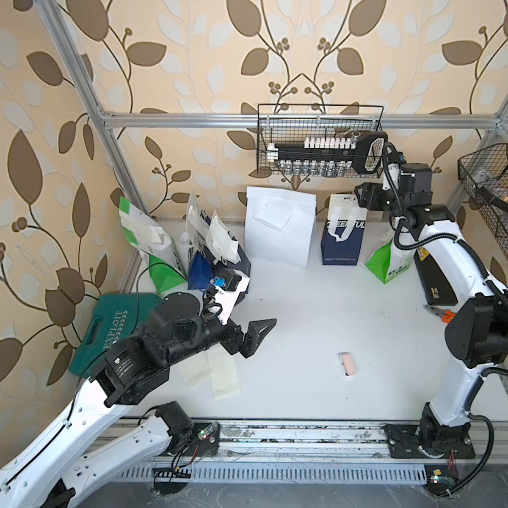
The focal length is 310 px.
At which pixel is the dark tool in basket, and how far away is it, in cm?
(506, 205), 75.0 cm
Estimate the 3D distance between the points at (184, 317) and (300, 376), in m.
0.523
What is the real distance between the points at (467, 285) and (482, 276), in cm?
3.3
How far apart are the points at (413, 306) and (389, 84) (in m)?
0.662
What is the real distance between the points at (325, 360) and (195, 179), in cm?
75.6
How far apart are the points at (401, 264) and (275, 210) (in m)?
0.447
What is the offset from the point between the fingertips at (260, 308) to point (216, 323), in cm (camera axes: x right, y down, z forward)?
-7.2, 1.0, -9.2
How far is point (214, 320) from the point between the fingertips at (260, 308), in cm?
11.9
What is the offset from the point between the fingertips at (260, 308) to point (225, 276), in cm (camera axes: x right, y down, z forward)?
-5.5, -7.4, -11.0
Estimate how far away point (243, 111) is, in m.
0.931
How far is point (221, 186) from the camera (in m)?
1.148
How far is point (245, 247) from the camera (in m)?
1.106
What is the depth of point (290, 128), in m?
0.937
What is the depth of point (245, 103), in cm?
91.3
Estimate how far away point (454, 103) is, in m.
0.915
